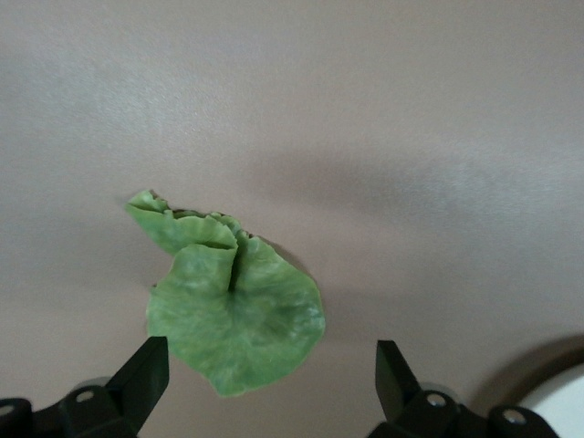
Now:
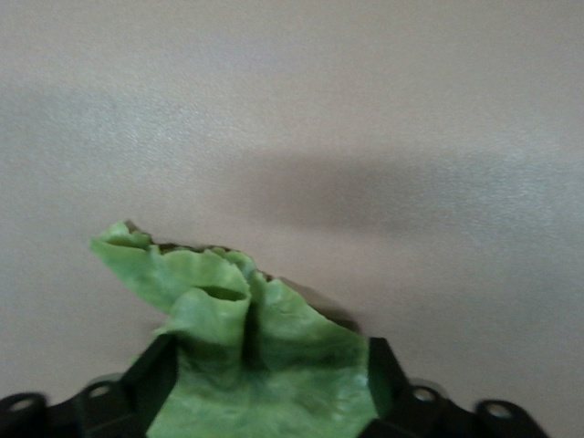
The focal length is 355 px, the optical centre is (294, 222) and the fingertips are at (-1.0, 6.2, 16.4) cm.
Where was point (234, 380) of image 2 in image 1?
[221, 306]
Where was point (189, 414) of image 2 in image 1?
[188, 328]
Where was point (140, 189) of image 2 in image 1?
[162, 167]
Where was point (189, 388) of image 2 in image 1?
[189, 310]
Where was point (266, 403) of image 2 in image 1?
[244, 323]
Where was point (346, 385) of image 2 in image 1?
[300, 314]
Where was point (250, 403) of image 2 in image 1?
[232, 323]
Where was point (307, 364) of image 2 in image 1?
[273, 295]
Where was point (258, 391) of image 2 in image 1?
[238, 315]
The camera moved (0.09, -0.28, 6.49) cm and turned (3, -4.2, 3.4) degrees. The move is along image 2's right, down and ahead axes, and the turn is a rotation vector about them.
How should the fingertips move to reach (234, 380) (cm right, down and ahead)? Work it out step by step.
Match in image 1: (221, 306)
Lens distortion: small
Corrected for the turn = (221, 306) rotated by (-3, 4.2, -3.4) degrees = (253, 328)
Shift in y = 328 - 380 = -52 px
Pixels from centre = 328 - 222 = 106 px
Depth = (focal length · move down - pixels from centre · move ahead) / shift = (355 · (-0.28) - 106 · 6.49) / (-52) = (-99.4 - 687.94) / (-52) = -787.34 / (-52) = 15.1 cm
Right of the camera = (x - centre x) · depth / focal length = (234 - 294) · 15.1 / 355 = -2.6 cm
Down from the camera = (y - centre y) · depth / focal length = (380 - 222) · 15.1 / 355 = 6.7 cm
From the fingertips = (right, down, depth) - fingertips = (-2.6, 6.7, 15.1) - (-1.0, 6.2, 16.4) = (-1.6, 0.5, -1.3) cm
Between the fingers? yes
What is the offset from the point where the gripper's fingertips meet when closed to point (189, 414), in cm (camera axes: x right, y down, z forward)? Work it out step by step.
Match in image 1: (188, 328)
Lens distortion: small
Corrected for the turn = (188, 328) rotated by (-3, 4.2, -3.4) degrees = (221, 352)
Shift in y = 352 - 414 = -62 px
Pixels from centre = 352 - 222 = 130 px
Depth = (focal length · move down - pixels from centre · move ahead) / shift = (355 · (-0.28) - 130 · 6.49) / (-62) = (-99.4 - 843.7) / (-62) = -943.1 / (-62) = 15.2 cm
Right of the camera = (x - centre x) · depth / focal length = (189 - 294) · 15.2 / 355 = -4.5 cm
Down from the camera = (y - centre y) · depth / focal length = (414 - 222) · 15.2 / 355 = 8.2 cm
From the fingertips = (right, down, depth) - fingertips = (-4.5, 8.2, 15.2) - (-1.0, 6.2, 16.4) = (-3.5, 2.0, -1.2) cm
Between the fingers? no
